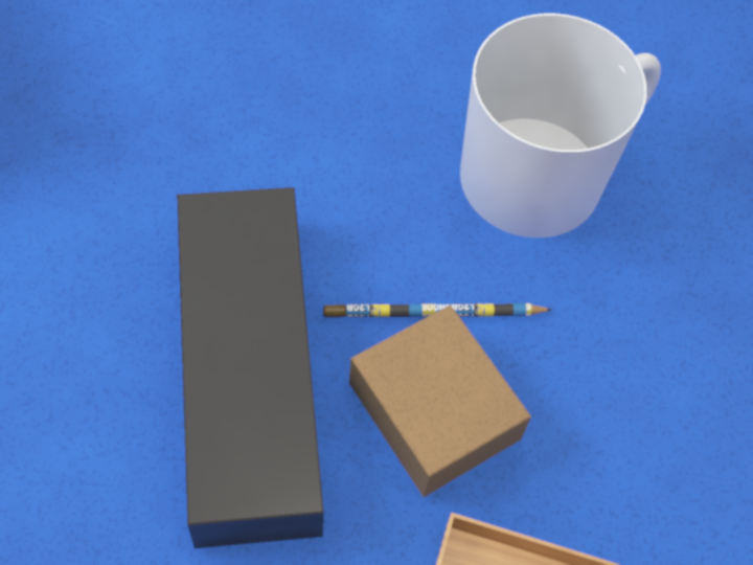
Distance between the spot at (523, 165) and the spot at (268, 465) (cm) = 20.9
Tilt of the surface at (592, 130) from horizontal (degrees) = 88
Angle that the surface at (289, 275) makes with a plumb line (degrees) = 90
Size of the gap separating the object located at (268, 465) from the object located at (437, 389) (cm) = 2.1
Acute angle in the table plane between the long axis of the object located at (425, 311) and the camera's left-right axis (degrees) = 2
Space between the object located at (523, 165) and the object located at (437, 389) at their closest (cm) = 7.6
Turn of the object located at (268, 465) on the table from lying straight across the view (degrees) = 84
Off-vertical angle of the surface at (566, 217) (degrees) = 3
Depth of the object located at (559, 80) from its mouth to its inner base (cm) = 9.1
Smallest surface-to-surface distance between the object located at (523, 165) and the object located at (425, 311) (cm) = 4.7
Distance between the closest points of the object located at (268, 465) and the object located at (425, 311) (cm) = 1.1
